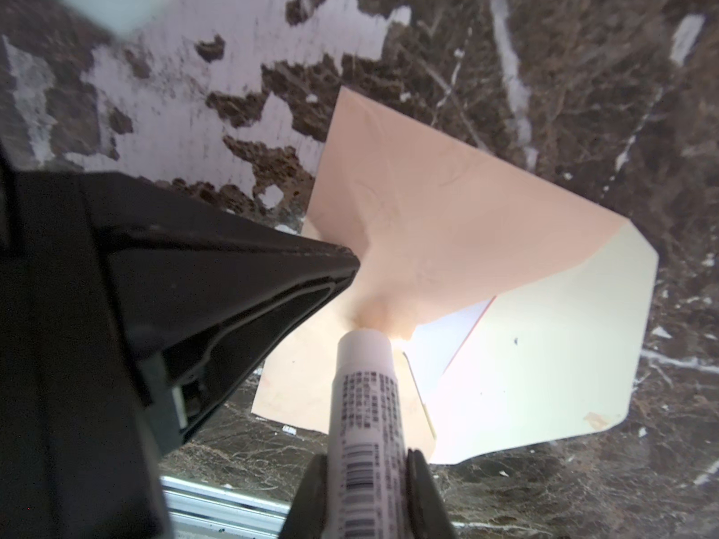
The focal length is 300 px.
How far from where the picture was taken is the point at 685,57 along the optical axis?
90 mm

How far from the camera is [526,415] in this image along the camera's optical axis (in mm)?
166

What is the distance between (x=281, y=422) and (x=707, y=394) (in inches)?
8.92

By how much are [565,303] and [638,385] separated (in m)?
0.070

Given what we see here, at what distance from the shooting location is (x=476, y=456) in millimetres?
186

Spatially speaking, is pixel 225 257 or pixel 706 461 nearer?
pixel 225 257

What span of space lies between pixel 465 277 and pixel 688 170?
8.2 centimetres

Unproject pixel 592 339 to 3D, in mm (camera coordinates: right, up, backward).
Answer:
(109, -31, -140)

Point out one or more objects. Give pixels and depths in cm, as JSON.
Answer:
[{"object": "letter", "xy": [441, 347], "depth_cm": 14.5}, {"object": "glue stick", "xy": [366, 401], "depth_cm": 9.5}]

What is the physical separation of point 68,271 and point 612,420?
234mm

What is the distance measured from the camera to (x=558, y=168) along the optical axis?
10.6cm

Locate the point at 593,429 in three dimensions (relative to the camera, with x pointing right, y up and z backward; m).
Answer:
(0.133, -0.085, -0.169)

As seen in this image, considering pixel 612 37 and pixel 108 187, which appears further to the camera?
pixel 612 37

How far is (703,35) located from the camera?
8.8cm

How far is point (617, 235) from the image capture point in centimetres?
11.6

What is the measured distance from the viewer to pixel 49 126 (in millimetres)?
108

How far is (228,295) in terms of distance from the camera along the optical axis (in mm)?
67

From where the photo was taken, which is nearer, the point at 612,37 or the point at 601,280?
the point at 612,37
